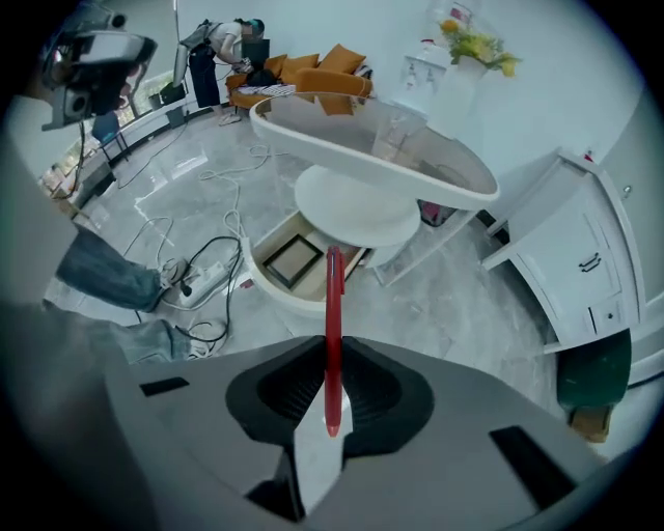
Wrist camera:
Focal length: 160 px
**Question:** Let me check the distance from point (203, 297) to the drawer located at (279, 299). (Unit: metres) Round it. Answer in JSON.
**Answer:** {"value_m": 0.35}

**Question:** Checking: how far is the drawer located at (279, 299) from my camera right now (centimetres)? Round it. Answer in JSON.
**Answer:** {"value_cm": 33}

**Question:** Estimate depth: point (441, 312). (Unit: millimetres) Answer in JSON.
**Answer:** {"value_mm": 543}

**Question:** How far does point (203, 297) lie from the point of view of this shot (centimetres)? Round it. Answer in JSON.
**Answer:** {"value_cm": 44}

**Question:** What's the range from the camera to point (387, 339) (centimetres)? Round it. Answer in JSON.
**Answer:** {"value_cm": 47}

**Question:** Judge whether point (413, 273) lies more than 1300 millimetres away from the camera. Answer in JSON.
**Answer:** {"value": false}

